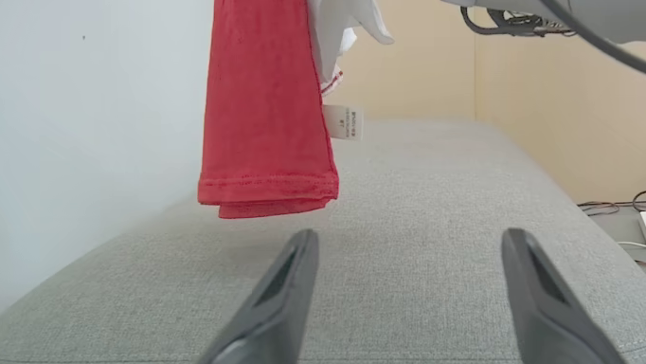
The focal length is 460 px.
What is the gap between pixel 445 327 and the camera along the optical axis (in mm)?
257

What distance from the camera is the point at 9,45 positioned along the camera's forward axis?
0.534 metres

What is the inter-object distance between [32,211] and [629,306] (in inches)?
23.20

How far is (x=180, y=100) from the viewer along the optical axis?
80.7cm

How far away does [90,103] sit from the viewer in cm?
63.8

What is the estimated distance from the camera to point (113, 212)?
67.2cm

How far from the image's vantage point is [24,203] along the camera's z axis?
0.543 m

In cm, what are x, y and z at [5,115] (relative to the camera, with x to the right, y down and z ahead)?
(-32.1, -6.6, 52.7)

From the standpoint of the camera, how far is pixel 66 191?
601mm

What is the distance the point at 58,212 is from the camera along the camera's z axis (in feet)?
1.934

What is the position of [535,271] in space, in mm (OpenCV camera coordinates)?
(45, 19, 91)

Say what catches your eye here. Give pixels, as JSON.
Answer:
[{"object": "seat", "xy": [404, 314]}]
